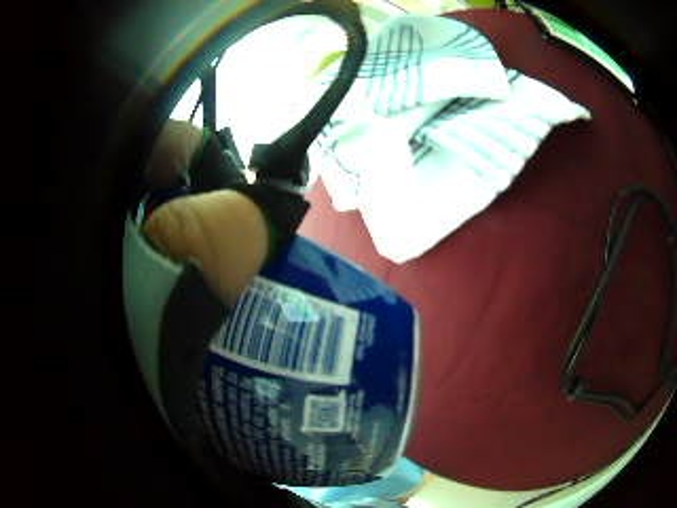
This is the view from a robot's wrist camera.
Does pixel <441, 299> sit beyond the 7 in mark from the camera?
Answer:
no
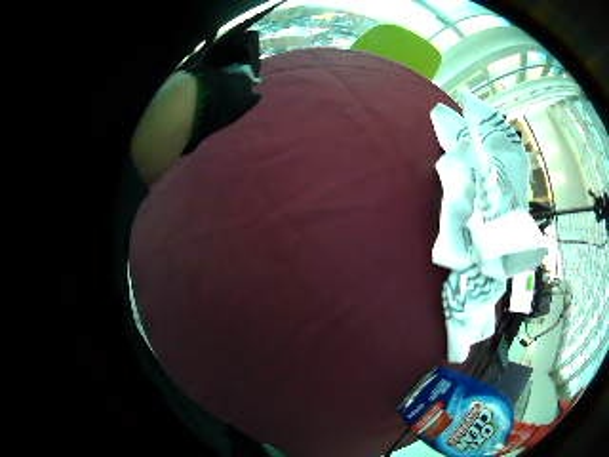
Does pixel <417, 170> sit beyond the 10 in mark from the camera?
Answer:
no
